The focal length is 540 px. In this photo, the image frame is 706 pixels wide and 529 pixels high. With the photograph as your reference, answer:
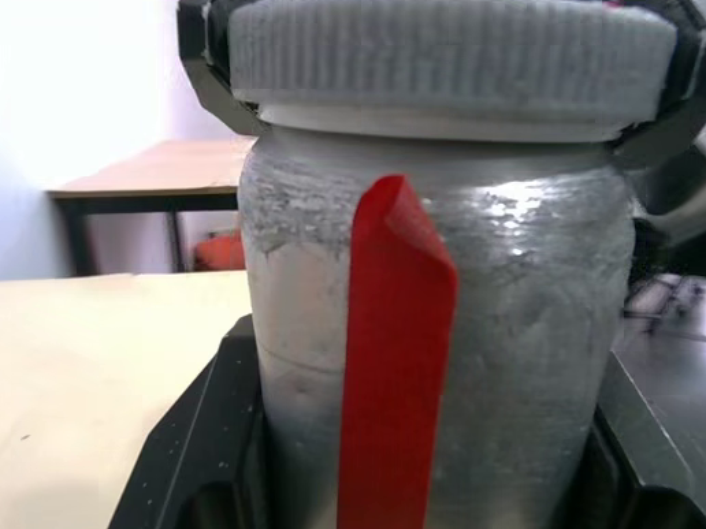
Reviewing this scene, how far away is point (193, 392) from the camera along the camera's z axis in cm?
6.7

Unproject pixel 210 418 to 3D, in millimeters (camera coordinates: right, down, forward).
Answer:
(-17, 18, 63)

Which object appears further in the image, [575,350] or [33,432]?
[33,432]

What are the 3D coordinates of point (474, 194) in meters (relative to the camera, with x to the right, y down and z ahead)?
(0.012, -0.007, 0.056)

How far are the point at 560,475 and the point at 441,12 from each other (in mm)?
52

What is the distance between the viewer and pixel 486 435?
0.057m

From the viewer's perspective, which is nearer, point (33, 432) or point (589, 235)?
point (589, 235)

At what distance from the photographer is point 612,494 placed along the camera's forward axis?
5.6 cm

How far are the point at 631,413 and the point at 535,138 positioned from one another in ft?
0.114

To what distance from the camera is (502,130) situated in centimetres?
5.5

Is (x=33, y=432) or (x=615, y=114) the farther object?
(x=33, y=432)

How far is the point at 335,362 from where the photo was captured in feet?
0.189

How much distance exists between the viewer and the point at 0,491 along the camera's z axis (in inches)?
12.45

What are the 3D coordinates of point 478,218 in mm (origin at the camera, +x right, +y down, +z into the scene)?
(13, -5, 55)

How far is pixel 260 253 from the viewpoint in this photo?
0.061 metres

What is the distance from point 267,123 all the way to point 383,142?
1.7cm

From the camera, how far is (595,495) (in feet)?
0.195

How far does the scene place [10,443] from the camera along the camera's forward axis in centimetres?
36.0

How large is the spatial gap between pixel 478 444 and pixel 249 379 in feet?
0.097

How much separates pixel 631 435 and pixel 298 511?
0.040 m
